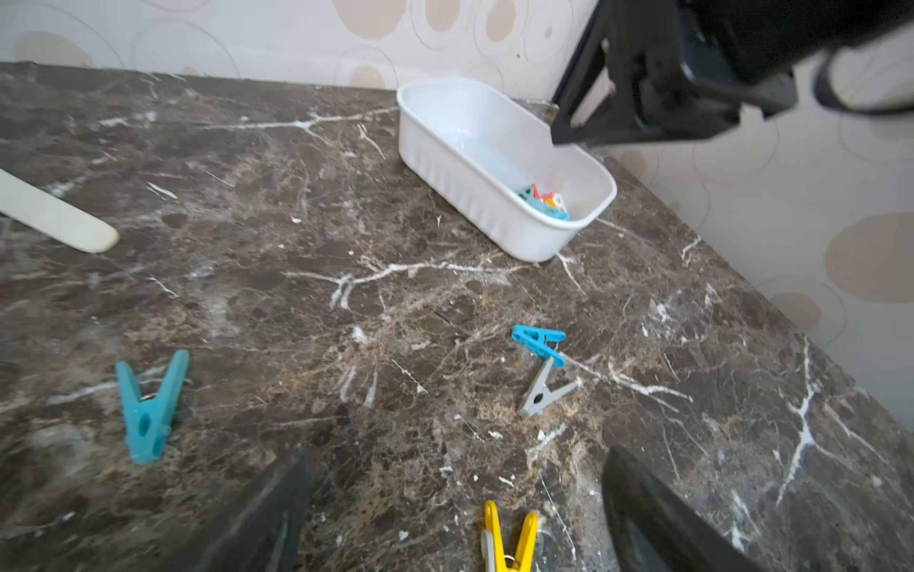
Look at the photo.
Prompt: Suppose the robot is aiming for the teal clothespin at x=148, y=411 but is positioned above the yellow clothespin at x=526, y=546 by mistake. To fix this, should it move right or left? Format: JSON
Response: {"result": "left"}

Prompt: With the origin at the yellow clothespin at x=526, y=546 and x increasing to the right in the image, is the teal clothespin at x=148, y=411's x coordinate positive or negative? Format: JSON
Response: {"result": "negative"}

